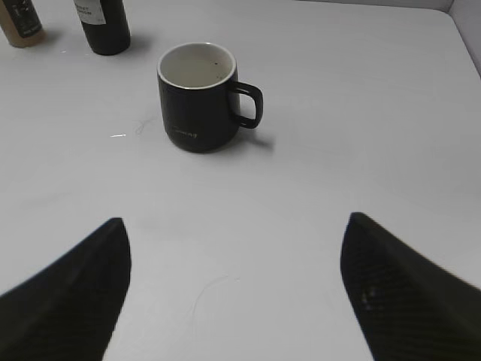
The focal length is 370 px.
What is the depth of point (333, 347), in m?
0.292
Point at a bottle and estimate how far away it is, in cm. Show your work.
Position in the image: (102, 16)
Opposite edges: (83, 30), (125, 19)
Size in the image = √((125 - 83)² + (30 - 19)²) = 43 px
Physical size ≈ 5.7 cm
Depth = focal length × physical size / size in the image = 370 × 5.7 / 43 = 49.0 cm
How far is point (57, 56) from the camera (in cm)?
52.1
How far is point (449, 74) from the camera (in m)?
0.505
